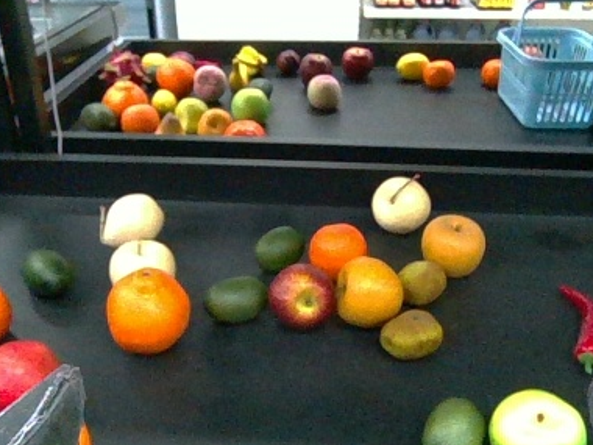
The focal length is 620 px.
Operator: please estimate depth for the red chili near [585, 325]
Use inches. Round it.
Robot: Roughly 30in.
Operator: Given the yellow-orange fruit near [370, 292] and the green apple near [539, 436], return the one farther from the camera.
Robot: The yellow-orange fruit.
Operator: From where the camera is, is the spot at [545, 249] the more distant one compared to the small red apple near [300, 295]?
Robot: Yes.
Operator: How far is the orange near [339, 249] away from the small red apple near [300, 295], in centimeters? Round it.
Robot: Roughly 12cm.
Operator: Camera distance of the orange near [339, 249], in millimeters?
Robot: Roughly 842mm.
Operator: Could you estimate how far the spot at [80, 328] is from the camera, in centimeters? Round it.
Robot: Roughly 76cm.
